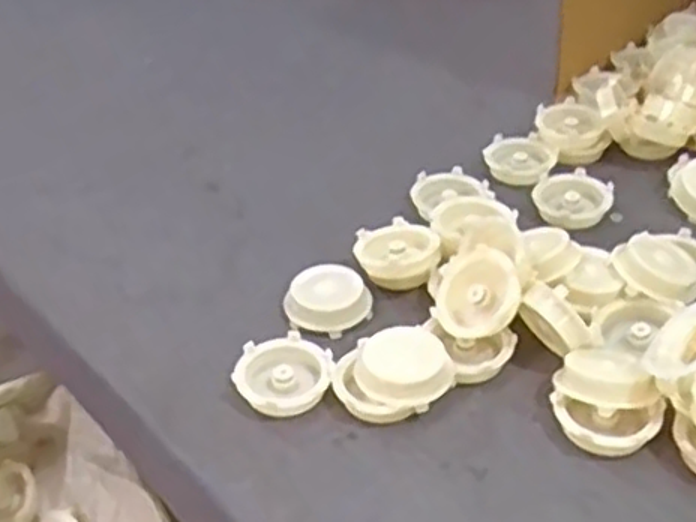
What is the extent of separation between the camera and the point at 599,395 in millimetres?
495

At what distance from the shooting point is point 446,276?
0.573m

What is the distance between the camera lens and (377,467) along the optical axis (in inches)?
19.51

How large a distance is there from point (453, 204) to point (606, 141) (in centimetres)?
17.3

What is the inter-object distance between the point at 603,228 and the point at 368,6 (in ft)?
1.705

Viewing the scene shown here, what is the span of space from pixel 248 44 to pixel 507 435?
2.000 feet

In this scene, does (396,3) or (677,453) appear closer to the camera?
(677,453)

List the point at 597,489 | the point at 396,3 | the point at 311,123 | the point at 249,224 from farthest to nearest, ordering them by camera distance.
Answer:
1. the point at 396,3
2. the point at 311,123
3. the point at 249,224
4. the point at 597,489

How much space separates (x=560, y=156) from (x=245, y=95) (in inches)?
12.64

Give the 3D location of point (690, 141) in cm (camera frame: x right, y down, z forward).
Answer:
(28.0, -9.7, 72.5)

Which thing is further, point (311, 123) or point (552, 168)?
point (311, 123)

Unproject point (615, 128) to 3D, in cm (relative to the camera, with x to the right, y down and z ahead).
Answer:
(22.0, -10.9, 72.7)

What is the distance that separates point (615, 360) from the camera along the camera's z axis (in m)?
0.514

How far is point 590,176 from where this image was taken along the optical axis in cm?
69.4

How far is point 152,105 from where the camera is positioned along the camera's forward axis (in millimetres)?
893

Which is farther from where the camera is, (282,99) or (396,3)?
(396,3)

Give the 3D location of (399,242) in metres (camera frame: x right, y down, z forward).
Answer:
(0.036, -0.013, 0.617)

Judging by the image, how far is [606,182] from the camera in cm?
68.5

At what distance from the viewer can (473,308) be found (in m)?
0.553

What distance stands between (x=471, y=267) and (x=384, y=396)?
0.108 meters

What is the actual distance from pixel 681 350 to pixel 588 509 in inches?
3.84

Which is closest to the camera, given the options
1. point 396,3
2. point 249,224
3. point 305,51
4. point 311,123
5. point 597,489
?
point 597,489

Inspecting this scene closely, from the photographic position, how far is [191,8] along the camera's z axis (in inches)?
40.09
